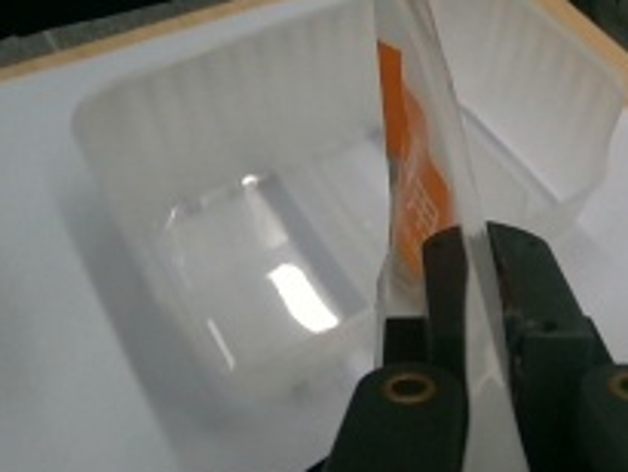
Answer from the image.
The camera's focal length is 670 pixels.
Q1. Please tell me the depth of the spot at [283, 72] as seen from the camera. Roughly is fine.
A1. approx. 36 cm

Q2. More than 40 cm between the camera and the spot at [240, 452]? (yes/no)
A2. no

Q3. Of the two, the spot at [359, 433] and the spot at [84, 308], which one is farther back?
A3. the spot at [84, 308]

